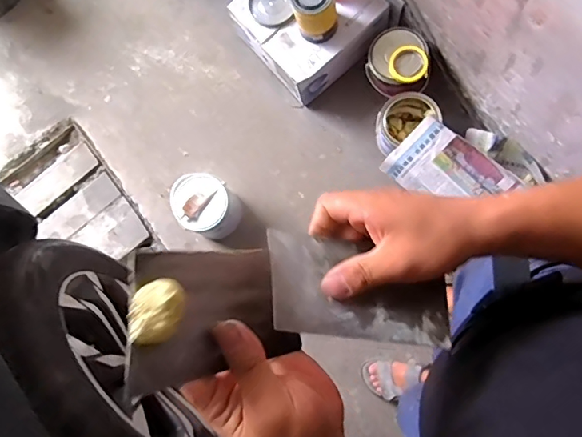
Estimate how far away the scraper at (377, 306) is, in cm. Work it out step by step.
Edge pixels: (271, 279), (445, 297)
Physical size ≈ 12.7 cm
Size in pixels = √((445 − 271)² + (297 − 279)²) = 175 px
Focal length ≈ 470 px
Depth = focal length × physical size / size in pixels = 470 × 12.7 / 175 = 34.1 cm
